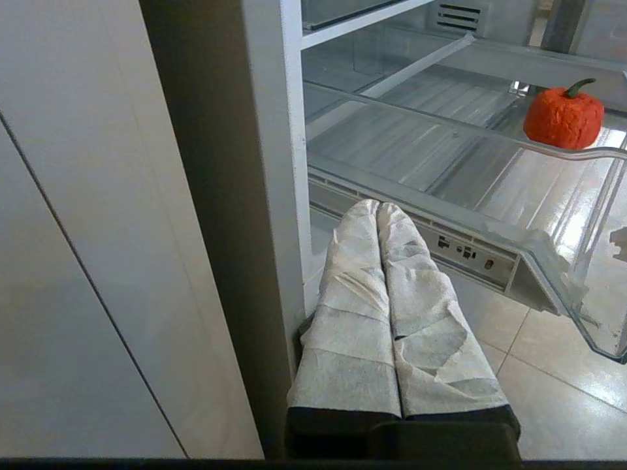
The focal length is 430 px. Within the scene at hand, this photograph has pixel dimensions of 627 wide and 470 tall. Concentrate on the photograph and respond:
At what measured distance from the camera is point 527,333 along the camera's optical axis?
1.223 meters

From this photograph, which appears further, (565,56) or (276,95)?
(565,56)

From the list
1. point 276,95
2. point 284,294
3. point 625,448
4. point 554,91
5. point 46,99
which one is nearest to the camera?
point 46,99

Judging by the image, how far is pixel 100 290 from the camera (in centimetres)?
21.0

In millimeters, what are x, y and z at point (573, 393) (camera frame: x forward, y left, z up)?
(1095, -675, -414)

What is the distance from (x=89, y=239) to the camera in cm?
19.7

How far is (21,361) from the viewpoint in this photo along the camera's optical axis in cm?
18.7

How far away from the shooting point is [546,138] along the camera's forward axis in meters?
0.460

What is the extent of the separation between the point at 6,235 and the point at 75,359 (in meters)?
0.073

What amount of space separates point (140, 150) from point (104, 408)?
0.454ft

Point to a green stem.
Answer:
[575,87]

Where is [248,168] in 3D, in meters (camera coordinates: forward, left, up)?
(0.275, 0.042, 0.042)

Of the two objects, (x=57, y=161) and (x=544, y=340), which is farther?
(x=544, y=340)

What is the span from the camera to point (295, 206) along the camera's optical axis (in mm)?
309

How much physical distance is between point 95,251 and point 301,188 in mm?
144

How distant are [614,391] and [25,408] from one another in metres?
1.317

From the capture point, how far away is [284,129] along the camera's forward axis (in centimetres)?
26.8

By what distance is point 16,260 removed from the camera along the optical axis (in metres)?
0.170

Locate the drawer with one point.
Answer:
(606, 153)
